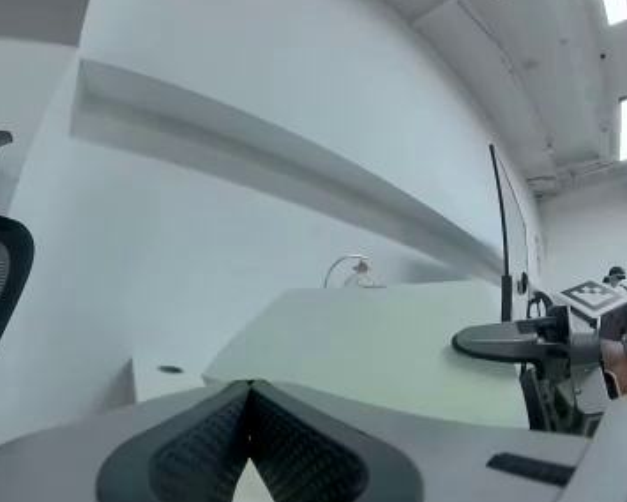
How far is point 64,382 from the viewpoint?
44.2 cm

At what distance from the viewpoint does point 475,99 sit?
8.191 ft

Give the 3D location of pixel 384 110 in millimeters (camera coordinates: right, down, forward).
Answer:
(352, -648, 1188)

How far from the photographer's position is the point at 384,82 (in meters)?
1.257

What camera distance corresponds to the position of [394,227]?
1.340 m

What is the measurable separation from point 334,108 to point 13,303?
1078 mm

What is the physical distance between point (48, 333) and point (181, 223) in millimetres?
468

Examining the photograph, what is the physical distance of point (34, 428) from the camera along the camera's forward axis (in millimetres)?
364

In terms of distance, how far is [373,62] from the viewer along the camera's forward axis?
124.4cm

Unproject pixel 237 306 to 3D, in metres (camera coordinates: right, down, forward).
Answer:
(-0.226, 0.172, 0.776)

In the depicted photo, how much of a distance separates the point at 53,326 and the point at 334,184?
1076mm

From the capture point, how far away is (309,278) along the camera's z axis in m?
0.964

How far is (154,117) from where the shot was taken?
2.177 ft

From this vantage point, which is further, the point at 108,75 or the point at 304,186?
the point at 304,186

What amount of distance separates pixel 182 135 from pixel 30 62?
1.549ft

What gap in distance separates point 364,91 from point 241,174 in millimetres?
725

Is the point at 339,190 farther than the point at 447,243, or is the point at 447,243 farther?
the point at 447,243

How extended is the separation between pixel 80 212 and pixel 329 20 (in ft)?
4.523

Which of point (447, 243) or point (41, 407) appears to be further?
point (447, 243)

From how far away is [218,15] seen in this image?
688mm

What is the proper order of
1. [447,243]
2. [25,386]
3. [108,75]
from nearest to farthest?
[25,386], [108,75], [447,243]

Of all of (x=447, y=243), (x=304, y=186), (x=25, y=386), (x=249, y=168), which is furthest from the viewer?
(x=447, y=243)

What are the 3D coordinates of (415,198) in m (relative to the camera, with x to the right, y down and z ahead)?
(0.474, -0.234, 1.226)
